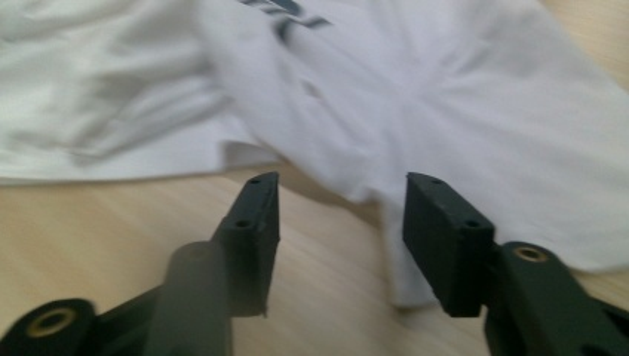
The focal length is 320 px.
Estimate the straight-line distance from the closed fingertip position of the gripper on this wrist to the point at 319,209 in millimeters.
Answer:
28

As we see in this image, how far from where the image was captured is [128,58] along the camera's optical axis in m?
0.16

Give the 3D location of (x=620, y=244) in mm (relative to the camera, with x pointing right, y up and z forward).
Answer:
(122, -26, 128)

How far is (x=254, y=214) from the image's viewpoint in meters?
0.08

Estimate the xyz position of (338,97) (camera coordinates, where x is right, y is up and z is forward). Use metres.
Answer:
(0.013, 0.041, 0.164)

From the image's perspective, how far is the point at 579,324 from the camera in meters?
0.05

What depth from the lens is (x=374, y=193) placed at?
5.23 inches

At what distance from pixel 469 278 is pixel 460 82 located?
0.14 m

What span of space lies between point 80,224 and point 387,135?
0.14m

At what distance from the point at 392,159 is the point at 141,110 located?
0.12 m

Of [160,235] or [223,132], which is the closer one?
[160,235]

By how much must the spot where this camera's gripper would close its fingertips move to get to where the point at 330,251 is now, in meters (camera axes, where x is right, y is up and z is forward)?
(-0.002, -0.023, 0.016)

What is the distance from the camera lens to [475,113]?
0.17 meters

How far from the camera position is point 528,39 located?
192 millimetres

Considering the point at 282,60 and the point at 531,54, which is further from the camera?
the point at 531,54

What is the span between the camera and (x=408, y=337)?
0.11m

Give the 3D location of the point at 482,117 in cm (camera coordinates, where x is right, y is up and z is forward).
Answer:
(8.8, 3.1, 16.6)

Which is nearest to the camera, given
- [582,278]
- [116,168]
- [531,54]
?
[582,278]

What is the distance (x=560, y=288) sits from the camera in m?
0.06

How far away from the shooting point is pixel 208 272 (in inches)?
2.40

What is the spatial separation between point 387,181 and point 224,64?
0.09 metres

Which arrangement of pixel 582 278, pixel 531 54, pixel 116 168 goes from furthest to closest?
pixel 531 54
pixel 116 168
pixel 582 278

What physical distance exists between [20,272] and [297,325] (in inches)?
4.29

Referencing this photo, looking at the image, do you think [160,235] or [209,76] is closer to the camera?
[160,235]

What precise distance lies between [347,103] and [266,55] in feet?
0.15

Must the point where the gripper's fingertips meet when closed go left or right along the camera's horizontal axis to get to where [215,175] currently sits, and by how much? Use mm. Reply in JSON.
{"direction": "left", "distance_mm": 54}

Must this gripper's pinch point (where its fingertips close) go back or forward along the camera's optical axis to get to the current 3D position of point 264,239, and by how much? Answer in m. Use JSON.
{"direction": "back", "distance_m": 0.036}
